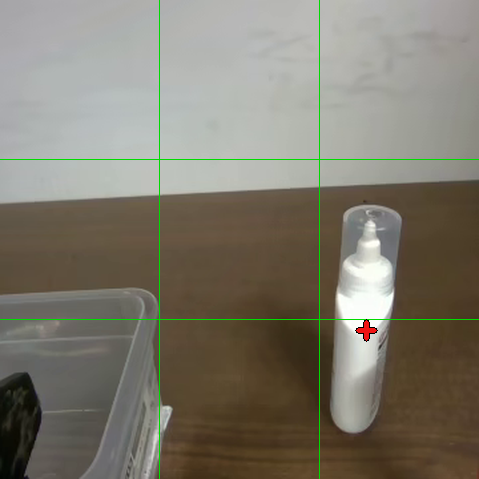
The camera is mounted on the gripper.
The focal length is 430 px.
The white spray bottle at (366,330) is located 144 mm from the end effector's fingertips.
